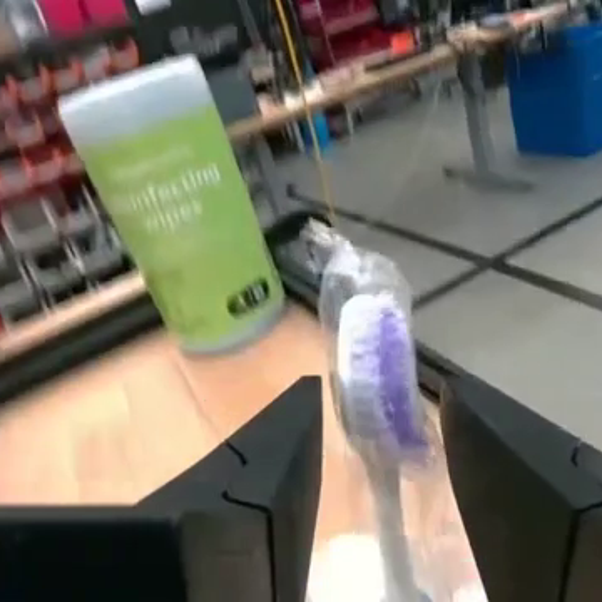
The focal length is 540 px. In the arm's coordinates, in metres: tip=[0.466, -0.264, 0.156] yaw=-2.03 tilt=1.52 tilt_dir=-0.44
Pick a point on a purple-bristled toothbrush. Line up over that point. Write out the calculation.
Purple-bristled toothbrush: at (377, 345)
Going straight down, the gripper lands at: (380, 395)
Gap right in the image ≈ 0.002 m
Gap up in the image ≈ 0.002 m
Image right, in the arm's axes = (cos(yaw), sin(yaw)) = (cos(-2.03), sin(-2.03)) = (-0.443, -0.896)
Image up, in the arm's axes = (-sin(yaw), cos(yaw)) = (0.896, -0.443)
Move = gap right × image right + gap up × image up = 0.002 × (-0.443, -0.896) + 0.002 × (0.896, -0.443) = (0.001, -0.003) m
Target = tip + move = (0.466, -0.264) + (0.001, -0.003) = (0.467, -0.267) m
Distance to move = √(0.001² + (-0.003)²) = 0.003 m
Lined up before moving (within 0.02 m)? 0.003 < 0.02, so yes
